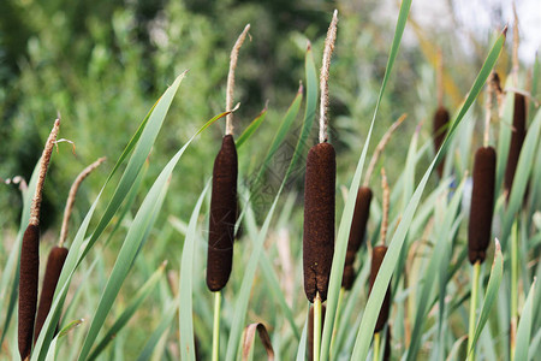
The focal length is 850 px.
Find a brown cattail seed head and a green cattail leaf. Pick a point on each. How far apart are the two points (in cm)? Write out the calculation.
Brown cattail seed head: at (319, 219), depth ≈ 88.4 cm
Green cattail leaf: at (489, 293), depth ≈ 97.2 cm
Difference in the image plane ≈ 21.8 cm
Depth difference = 97.2 - 88.4 = 8.8 cm
Straight-line distance = √(difference in the image plane² + depth difference²) = √(21.8² + 8.8²) = 23.5 cm
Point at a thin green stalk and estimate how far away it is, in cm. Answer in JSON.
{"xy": [337, 319], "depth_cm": 120.3}
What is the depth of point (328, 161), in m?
0.881
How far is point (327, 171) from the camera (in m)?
0.880
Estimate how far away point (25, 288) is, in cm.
92.5
